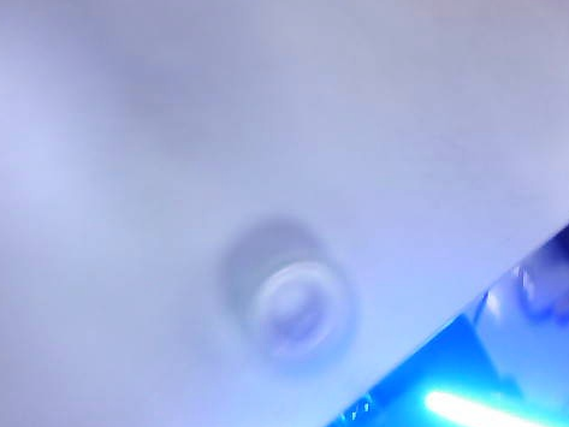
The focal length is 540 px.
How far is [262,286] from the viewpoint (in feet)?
0.697

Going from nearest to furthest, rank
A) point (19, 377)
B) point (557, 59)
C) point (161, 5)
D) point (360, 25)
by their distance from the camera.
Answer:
point (19, 377) < point (161, 5) < point (360, 25) < point (557, 59)

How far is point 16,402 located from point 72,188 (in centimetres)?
7.7

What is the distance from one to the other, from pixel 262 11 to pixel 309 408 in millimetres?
159

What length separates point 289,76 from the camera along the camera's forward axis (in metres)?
0.221

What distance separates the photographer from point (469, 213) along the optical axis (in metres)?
0.239

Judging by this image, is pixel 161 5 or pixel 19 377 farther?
pixel 161 5

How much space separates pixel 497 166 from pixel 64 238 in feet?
0.596

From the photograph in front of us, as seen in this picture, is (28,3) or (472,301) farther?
(472,301)

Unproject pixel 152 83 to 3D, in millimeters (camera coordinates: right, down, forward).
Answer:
(-49, -48, 207)

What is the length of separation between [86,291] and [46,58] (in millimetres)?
84

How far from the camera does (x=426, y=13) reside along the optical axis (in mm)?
239

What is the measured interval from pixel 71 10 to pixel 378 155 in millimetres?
129

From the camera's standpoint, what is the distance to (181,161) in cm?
20.8

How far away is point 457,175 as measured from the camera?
0.781ft

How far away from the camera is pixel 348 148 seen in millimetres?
226

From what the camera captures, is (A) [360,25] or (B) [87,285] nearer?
(B) [87,285]

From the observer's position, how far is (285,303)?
0.704 ft

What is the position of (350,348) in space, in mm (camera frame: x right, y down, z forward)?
(27, 55, 220)

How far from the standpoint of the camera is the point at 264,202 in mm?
215

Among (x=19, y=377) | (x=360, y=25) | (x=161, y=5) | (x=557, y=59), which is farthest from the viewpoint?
(x=557, y=59)

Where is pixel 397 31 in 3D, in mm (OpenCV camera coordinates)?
(48, -77, 235)
